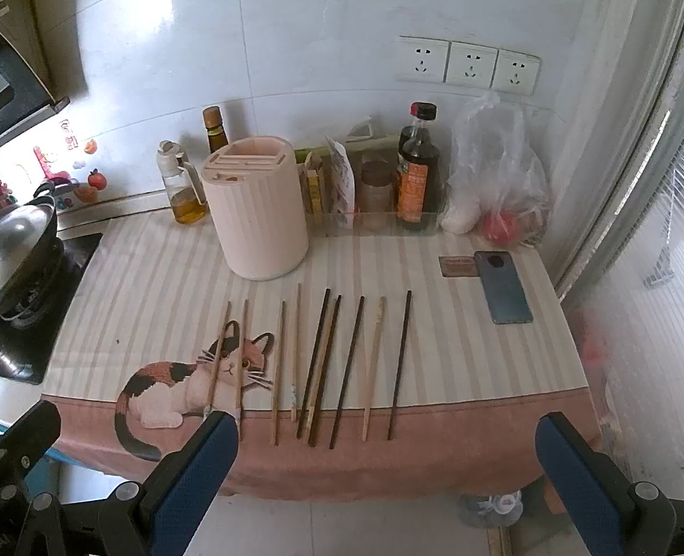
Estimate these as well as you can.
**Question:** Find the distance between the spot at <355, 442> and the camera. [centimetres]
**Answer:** 39.6 centimetres

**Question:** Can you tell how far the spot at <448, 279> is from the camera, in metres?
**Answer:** 0.550 metres

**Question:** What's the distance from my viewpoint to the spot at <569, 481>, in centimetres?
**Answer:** 7.2 centimetres

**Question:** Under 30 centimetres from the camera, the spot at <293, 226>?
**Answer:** no

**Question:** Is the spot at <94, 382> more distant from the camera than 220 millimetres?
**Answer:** yes

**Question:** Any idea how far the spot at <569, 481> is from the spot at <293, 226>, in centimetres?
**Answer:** 48.6 centimetres

